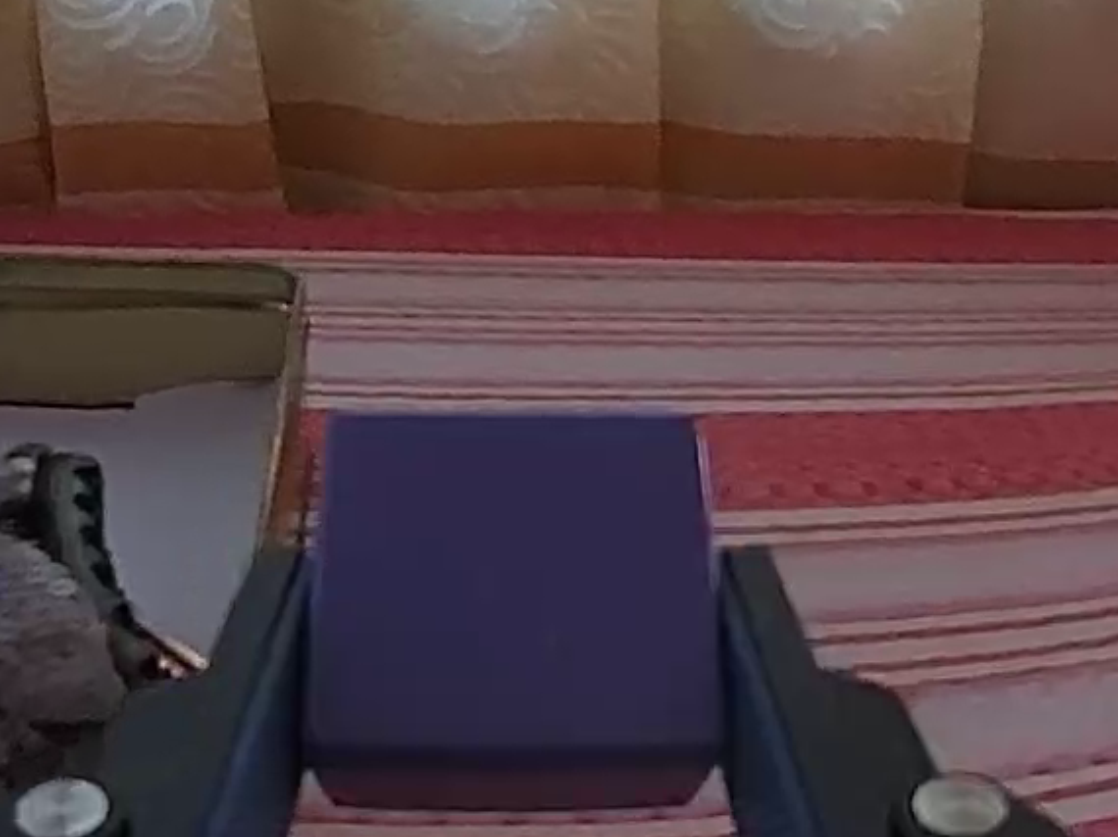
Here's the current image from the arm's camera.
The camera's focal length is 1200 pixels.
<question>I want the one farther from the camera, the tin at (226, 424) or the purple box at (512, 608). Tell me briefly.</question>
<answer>My answer is the tin.</answer>
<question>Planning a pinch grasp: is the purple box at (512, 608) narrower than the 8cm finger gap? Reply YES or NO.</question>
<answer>YES</answer>
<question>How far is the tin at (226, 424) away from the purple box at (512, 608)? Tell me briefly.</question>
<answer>~22.1cm</answer>
